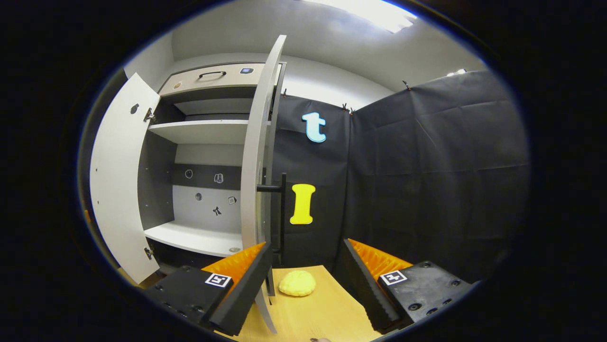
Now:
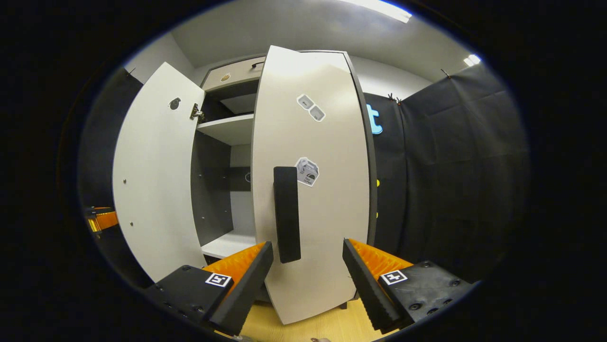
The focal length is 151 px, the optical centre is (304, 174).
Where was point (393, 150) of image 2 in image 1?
[334, 159]
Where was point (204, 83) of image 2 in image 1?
[162, 88]
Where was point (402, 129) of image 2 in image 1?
[348, 139]
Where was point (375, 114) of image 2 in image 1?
[322, 122]
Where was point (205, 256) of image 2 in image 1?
[147, 239]
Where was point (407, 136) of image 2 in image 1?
[352, 146]
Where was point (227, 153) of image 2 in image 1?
[173, 151]
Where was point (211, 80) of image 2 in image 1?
[168, 86]
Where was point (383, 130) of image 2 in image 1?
[327, 139]
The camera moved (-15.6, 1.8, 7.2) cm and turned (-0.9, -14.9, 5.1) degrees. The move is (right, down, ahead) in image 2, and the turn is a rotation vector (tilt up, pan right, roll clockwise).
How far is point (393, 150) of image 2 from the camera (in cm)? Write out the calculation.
In image 1: (334, 159)
Lens distortion: too large to triangulate
Estimated depth ~ 97.3 cm
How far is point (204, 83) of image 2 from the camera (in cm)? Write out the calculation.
In image 1: (162, 88)
Lens distortion: too large to triangulate
Estimated depth ~ 37.1 cm
